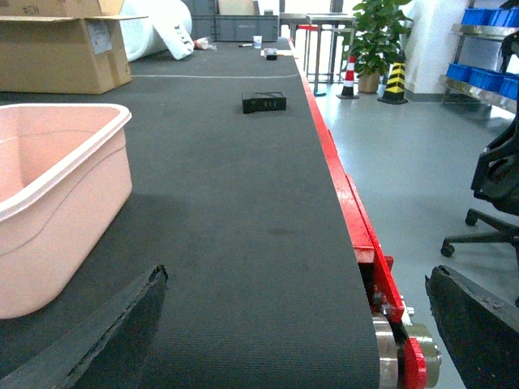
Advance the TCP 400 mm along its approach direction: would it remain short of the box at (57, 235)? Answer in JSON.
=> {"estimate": false}
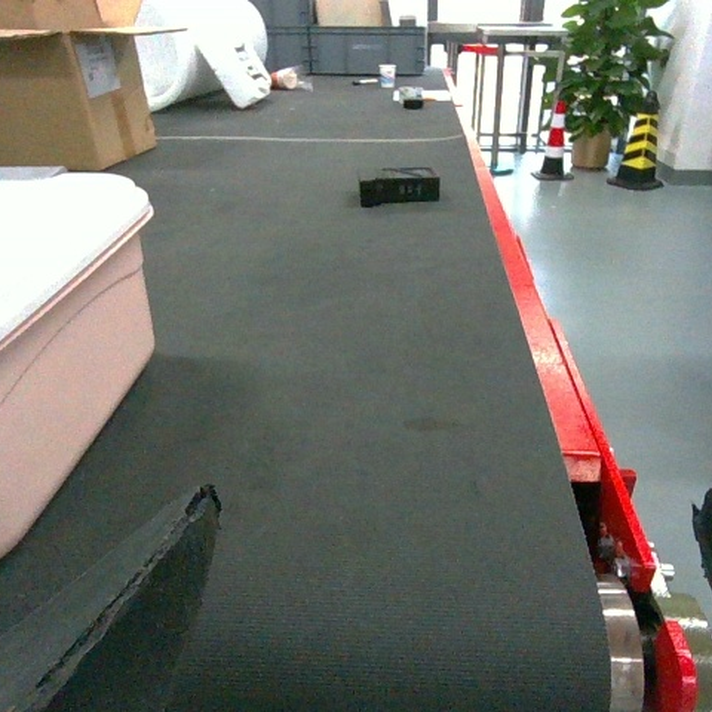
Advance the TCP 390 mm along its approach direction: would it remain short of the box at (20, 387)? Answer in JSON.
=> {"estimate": false}
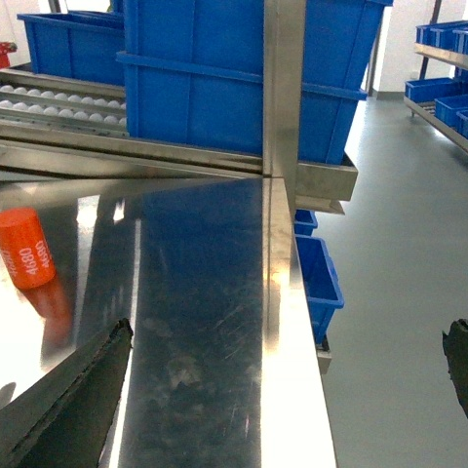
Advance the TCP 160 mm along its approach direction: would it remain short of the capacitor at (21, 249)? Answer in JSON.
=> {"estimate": true}
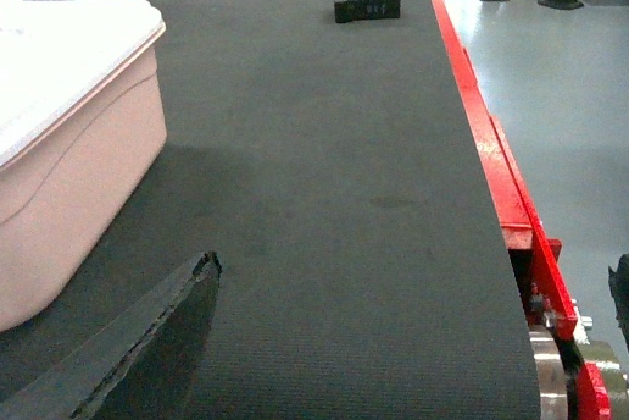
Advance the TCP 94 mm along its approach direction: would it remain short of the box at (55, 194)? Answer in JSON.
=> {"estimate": true}
